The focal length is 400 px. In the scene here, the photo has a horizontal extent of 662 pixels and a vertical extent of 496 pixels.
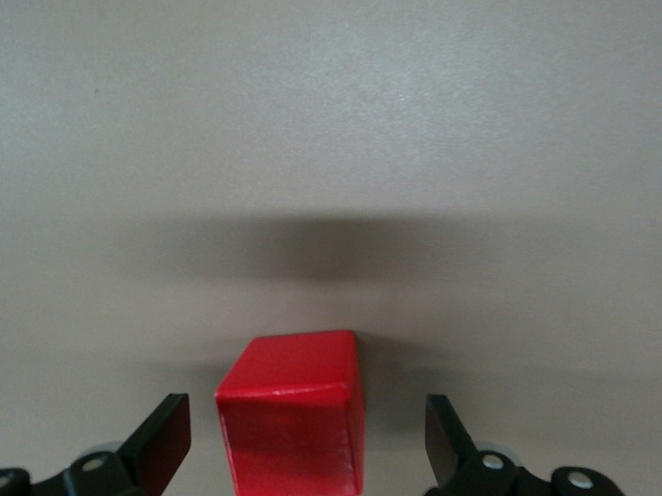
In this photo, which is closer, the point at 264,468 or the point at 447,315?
the point at 264,468

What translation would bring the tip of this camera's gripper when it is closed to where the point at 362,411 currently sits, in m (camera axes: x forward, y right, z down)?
(0.013, 0.023, 0.008)

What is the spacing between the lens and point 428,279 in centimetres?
17.3

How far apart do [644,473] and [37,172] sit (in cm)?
30.8

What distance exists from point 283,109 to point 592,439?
0.20 meters

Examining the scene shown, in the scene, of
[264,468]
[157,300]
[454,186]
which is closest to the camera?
[264,468]

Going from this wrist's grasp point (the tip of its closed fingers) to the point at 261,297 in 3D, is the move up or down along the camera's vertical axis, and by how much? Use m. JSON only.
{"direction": "up", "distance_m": 0.042}

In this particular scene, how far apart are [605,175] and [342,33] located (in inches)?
4.68

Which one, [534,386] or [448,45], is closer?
[448,45]

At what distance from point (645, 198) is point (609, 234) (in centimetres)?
1.9

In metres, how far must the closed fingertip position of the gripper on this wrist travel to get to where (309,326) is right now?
0.03

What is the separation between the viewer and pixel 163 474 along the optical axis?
12.7 centimetres

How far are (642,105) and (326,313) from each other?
0.495ft

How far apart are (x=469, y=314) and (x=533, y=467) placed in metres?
0.08

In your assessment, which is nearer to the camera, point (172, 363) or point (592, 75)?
point (592, 75)

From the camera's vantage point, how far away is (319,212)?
0.17 meters

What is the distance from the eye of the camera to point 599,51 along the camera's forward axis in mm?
151

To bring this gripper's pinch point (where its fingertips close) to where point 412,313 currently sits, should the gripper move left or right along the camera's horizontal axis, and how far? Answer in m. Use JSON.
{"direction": "right", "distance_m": 0.045}

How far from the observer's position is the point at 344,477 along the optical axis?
0.14 meters

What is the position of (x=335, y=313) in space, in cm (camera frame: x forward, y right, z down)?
(18.0, 0.1, 2.7)

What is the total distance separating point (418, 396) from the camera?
0.606 feet

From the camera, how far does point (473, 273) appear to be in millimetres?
171

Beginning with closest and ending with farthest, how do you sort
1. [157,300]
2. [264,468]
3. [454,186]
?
[264,468] < [454,186] < [157,300]

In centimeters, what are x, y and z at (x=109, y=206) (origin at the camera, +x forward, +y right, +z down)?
(17.9, -10.1, -2.1)

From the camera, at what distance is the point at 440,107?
0.16 meters

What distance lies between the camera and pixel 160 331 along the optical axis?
0.620 feet

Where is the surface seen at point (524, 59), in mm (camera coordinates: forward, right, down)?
(153, 73, -75)
